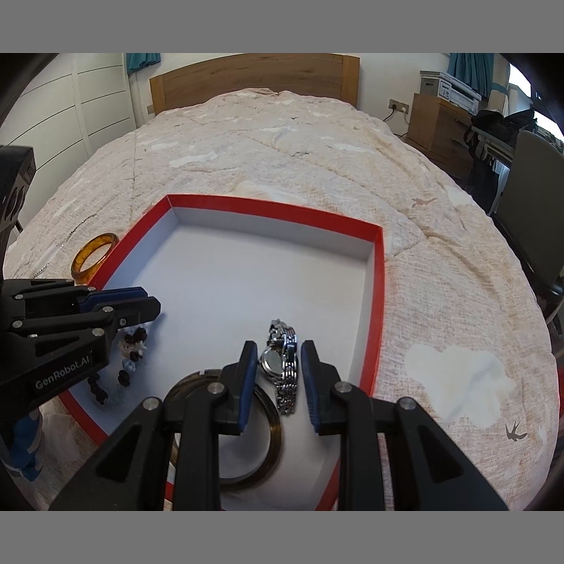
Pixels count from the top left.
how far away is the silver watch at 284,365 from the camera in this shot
12.0 cm
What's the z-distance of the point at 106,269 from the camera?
14.0 cm
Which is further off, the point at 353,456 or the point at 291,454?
the point at 291,454
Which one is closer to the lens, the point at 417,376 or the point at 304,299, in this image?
the point at 417,376
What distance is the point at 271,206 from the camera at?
16.7 cm
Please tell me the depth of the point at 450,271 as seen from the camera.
16.3 cm
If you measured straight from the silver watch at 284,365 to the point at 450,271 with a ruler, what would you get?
18.3 cm
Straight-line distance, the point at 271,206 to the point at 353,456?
17.0 cm
